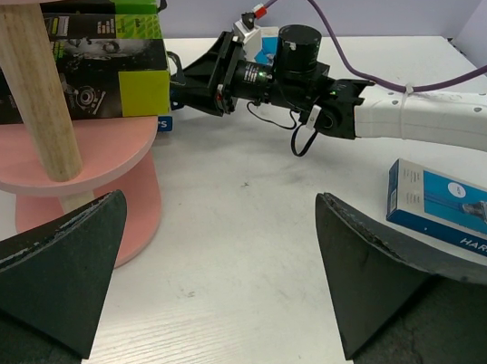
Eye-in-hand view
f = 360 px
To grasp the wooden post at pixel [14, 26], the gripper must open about 2.8 centimeters.
